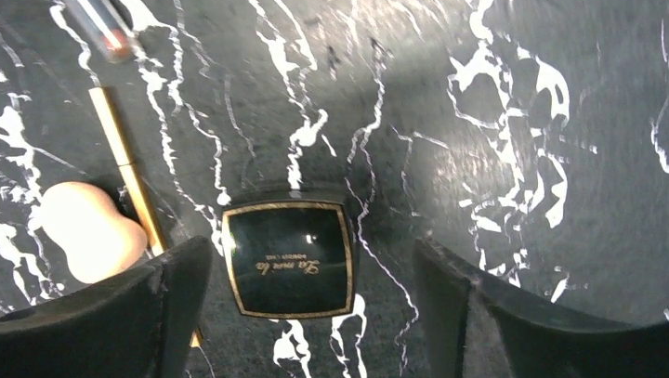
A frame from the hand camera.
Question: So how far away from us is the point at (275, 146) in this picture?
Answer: 20.4 centimeters.

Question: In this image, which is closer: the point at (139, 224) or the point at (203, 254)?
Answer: The point at (203, 254).

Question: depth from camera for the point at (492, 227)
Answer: 20.5 centimeters.

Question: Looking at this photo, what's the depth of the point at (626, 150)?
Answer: 18.9 centimeters.

